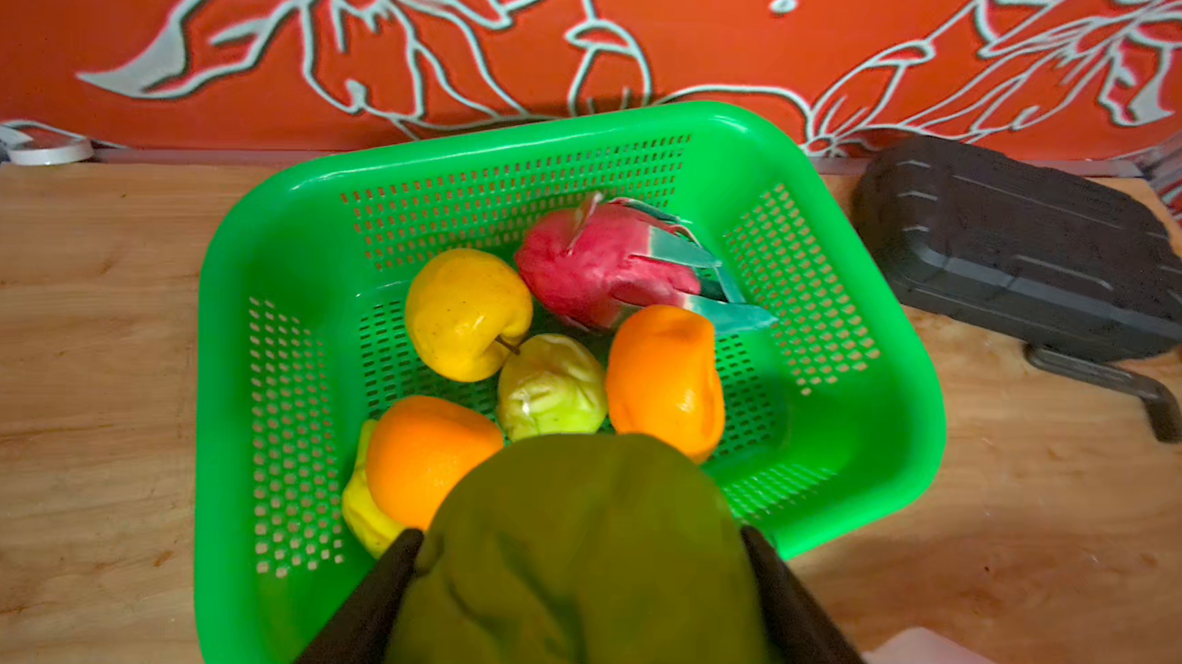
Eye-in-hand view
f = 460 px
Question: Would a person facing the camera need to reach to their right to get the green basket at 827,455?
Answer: no

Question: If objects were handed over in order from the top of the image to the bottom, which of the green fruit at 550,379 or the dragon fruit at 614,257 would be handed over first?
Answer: the dragon fruit

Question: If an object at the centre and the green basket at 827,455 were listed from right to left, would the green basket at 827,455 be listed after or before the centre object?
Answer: before

